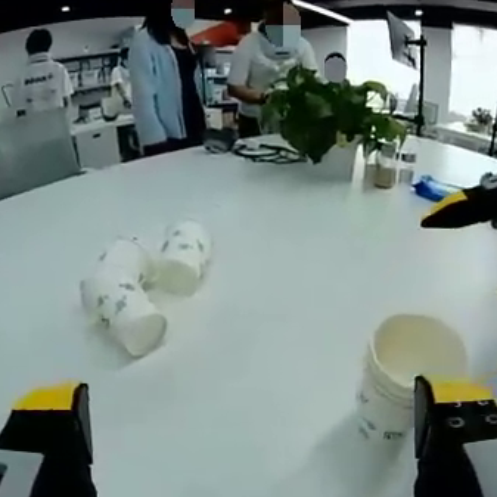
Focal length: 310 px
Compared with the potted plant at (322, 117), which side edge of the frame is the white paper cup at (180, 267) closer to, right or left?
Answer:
left
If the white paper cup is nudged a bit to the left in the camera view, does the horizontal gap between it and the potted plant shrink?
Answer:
no
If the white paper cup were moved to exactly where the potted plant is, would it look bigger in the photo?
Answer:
no
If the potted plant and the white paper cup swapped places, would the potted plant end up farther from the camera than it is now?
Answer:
no
